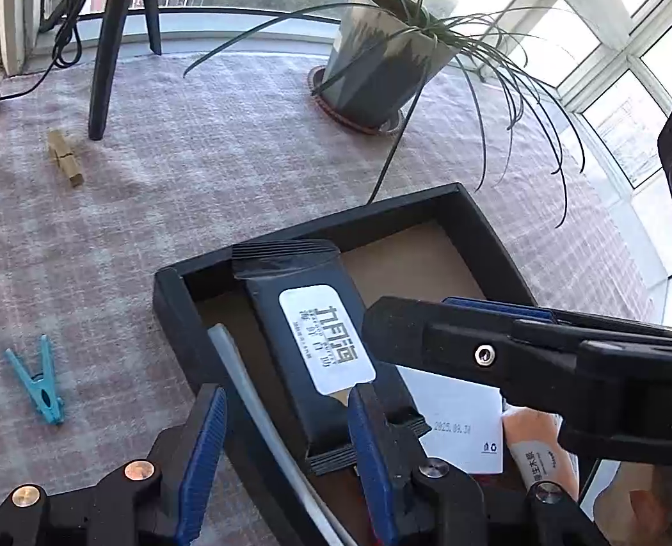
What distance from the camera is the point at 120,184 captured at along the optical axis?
0.27 m

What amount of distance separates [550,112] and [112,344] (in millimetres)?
1257

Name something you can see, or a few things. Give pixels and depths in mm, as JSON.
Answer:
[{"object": "blue peg", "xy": [37, 379], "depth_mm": 178}, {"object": "wooden peg", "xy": [66, 158], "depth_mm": 245}, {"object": "tabletop", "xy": [232, 164], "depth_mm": 331}]

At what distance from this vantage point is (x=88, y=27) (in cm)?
31.0

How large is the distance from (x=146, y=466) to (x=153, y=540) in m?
0.02

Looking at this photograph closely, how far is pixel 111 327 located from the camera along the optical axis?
0.22m

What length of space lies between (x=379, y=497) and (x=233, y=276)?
20.1 cm

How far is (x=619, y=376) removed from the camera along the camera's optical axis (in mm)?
51

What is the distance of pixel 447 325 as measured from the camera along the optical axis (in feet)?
0.32

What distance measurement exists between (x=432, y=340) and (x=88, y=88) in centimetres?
38.4

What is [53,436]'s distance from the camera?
173 millimetres

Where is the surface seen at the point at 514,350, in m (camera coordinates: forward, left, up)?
(0.081, -0.041, -0.017)

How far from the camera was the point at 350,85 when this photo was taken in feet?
1.30

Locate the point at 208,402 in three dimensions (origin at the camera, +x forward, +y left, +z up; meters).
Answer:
(0.103, 0.035, -0.037)

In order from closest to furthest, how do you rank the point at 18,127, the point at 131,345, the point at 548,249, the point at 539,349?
the point at 539,349 → the point at 131,345 → the point at 18,127 → the point at 548,249

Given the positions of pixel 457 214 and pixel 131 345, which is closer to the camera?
pixel 131 345

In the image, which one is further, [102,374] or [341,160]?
[341,160]

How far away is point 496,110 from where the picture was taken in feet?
2.39
